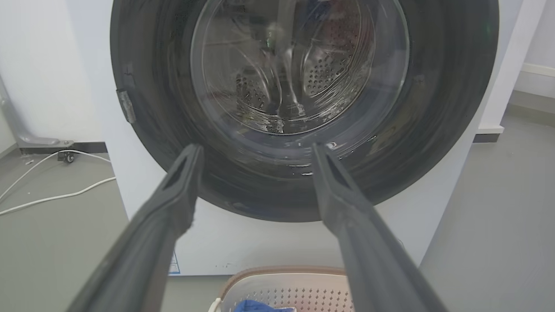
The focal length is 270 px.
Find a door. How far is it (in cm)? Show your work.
Pixel: (150, 53)
Edges: (115, 81), (488, 81)
Span in pixels = 488 − 115 = 373 px
True span ≈ 49.5 cm
Depth = focal length × true span / span in pixels = 270 × 49.5 / 373 = 35.8 cm
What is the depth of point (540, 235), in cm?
71.6
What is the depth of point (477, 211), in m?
0.810
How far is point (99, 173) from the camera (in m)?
1.017
